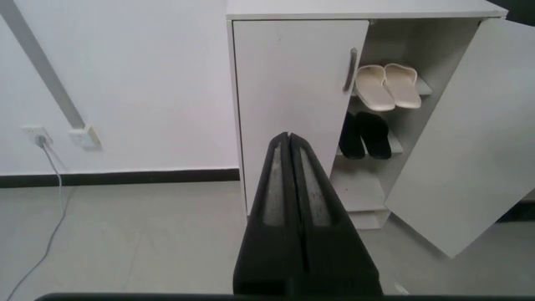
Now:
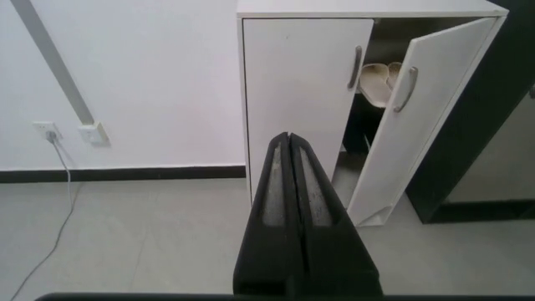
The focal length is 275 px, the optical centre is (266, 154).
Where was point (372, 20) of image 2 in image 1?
[367, 21]
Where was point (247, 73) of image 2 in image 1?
[238, 77]
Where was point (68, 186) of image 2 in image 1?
[60, 191]
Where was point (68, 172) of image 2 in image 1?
[59, 177]
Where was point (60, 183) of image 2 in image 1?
[51, 188]
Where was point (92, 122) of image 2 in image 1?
[83, 126]
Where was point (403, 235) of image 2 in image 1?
[401, 237]
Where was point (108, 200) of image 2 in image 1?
[100, 204]
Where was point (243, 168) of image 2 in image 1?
[237, 171]
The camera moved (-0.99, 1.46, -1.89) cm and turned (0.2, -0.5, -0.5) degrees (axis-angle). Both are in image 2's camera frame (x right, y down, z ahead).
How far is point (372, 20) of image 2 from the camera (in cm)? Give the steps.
In image 1: (367, 21)
Lens distortion: small
With the camera's turn undone = (367, 21) rotated by (-0.2, 0.5, 0.5) degrees = (371, 23)
Shift in y = 23 - 20 = 3 px, too small to triangulate
Estimated depth ≈ 52.4 cm
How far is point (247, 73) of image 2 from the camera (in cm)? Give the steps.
In image 1: (238, 77)
Lens distortion: small
With the camera's turn undone = (238, 77) rotated by (-0.2, 0.5, 0.5) degrees = (241, 78)
Shift in x = 241 - 247 = -6 px, too small to triangulate
Estimated depth ≈ 57.9 cm
